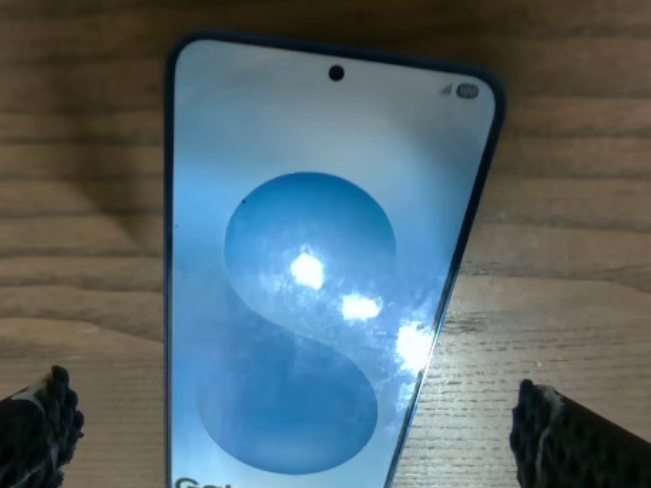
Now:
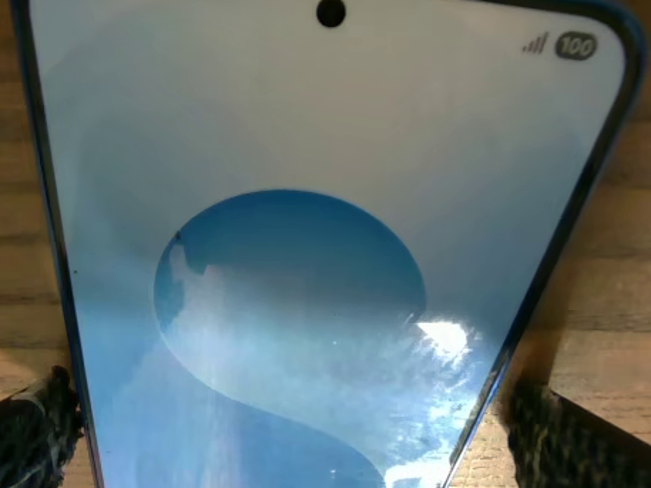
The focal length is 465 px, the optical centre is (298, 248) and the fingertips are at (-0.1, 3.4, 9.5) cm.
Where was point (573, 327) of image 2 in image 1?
[499, 274]
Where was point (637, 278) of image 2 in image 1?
[536, 238]
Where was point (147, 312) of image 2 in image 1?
[218, 256]
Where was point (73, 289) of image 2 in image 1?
[173, 240]
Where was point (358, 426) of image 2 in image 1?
[354, 342]
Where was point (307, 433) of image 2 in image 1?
[319, 349]
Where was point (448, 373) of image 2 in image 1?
[413, 299]
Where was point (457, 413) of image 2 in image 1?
[422, 331]
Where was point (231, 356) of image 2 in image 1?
[270, 287]
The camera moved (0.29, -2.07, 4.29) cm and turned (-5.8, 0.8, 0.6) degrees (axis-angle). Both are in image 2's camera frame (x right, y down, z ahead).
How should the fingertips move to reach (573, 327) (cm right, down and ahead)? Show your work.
Match in image 1: (499, 274)
Lens distortion: small
Without the rotation = (499, 274) rotated by (5.8, -0.8, -0.6) degrees = (491, 225)
Disparity in y = 225 - 327 = -102 px
Pixels from centre = 225 - 248 = -23 px
Depth = (focal length * move down - pixels from centre * move ahead) / disparity = (465 * (-2.07) - (-23) * 4.29) / (-102) = (-962.55 - (-98.67)) / (-102) = -863.88 / (-102) = 8.5 cm
Right of the camera = (x - centre x) * depth / focal length = (573 - 298) * 8.5 / 465 = 5.0 cm
Down from the camera = (y - centre y) * depth / focal length = (327 - 248) * 8.5 / 465 = 1.4 cm
From the fingertips = (right, down, depth) - fingertips = (5.0, 1.4, 8.5) - (-0.1, 3.4, 9.5) = (5.1, -2.0, -1.0) cm
Would closing now pinch that exact spot? no
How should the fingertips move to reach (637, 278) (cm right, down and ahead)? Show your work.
Match in image 1: (536, 238)
Lens distortion: small
Without the rotation = (536, 238) rotated by (5.8, -0.8, -0.6) degrees = (529, 188)
Disparity in x = 529 - 637 = -108 px
Pixels from centre = 529 - 298 = 231 px
Depth = (focal length * move right - pixels from centre * move ahead) / disparity = (465 * 0.29 - 231 * 4.29) / (-108) = (134.85 - 990.99) / (-108) = -856.14 / (-108) = 7.9 cm
Right of the camera = (x - centre x) * depth / focal length = (637 - 298) * 7.9 / 465 = 5.8 cm
Down from the camera = (y - centre y) * depth / focal length = (278 - 248) * 7.9 / 465 = 0.5 cm
From the fingertips = (right, down, depth) - fingertips = (5.8, 0.5, 7.9) - (-0.1, 3.4, 9.5) = (5.9, -2.9, -1.6) cm
Would closing now pinch that exact spot? no
